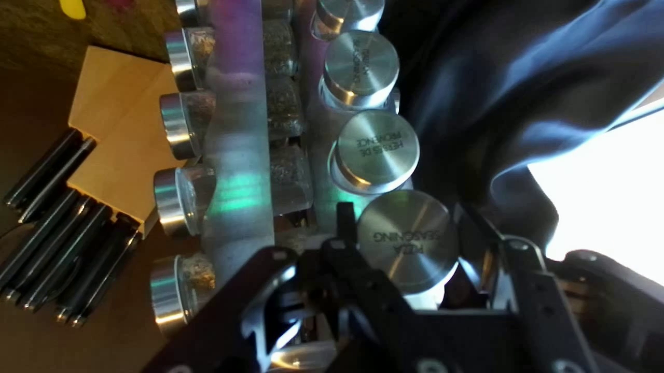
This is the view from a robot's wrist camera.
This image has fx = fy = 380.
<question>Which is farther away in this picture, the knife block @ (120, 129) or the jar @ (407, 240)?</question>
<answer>knife block</answer>
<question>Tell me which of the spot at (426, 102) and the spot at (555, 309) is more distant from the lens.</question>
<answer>spot at (426, 102)</answer>
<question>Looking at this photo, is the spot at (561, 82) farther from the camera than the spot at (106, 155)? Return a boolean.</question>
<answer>False</answer>
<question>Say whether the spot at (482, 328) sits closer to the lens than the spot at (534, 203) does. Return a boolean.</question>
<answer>True</answer>
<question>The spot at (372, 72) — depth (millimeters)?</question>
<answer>187</answer>
